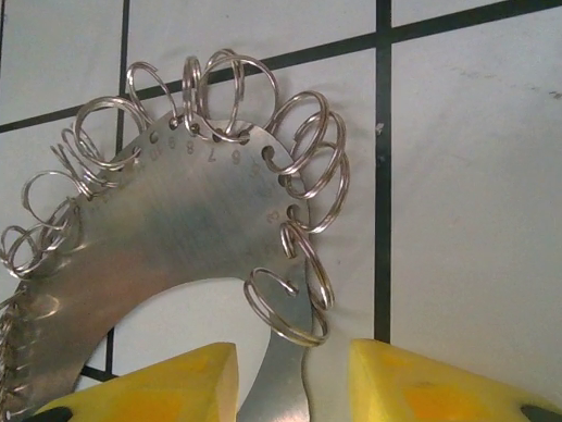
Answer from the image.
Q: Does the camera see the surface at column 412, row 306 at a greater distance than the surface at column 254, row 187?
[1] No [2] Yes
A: [1]
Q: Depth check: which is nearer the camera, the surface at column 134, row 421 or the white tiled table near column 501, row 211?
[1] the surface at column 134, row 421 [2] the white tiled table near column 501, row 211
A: [1]
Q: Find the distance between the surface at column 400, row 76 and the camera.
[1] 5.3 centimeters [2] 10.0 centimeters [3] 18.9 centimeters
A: [2]
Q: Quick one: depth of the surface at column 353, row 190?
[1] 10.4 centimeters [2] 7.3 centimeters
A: [1]
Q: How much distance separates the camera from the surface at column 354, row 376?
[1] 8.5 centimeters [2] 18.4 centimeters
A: [1]
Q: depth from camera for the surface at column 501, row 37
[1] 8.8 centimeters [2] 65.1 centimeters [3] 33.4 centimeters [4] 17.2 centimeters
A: [1]
